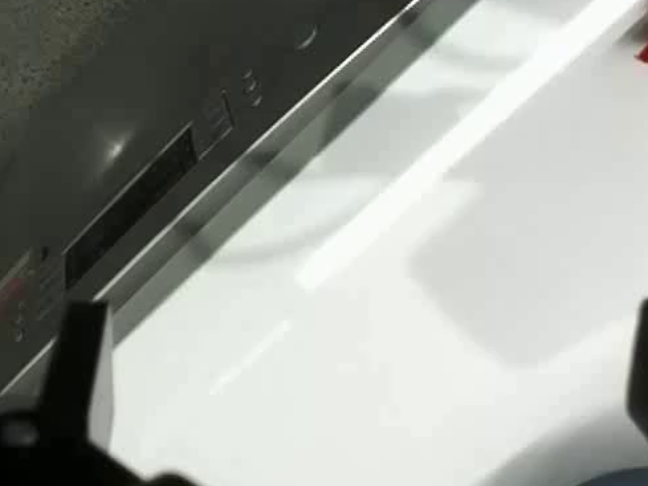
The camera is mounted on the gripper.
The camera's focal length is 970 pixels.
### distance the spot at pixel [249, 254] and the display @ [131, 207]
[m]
around 0.117 meters

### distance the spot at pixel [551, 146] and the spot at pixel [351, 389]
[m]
around 0.168 meters

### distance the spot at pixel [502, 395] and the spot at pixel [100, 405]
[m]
around 0.445 meters

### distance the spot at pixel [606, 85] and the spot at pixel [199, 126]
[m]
around 0.226 meters

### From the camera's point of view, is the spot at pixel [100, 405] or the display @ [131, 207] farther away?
the display @ [131, 207]

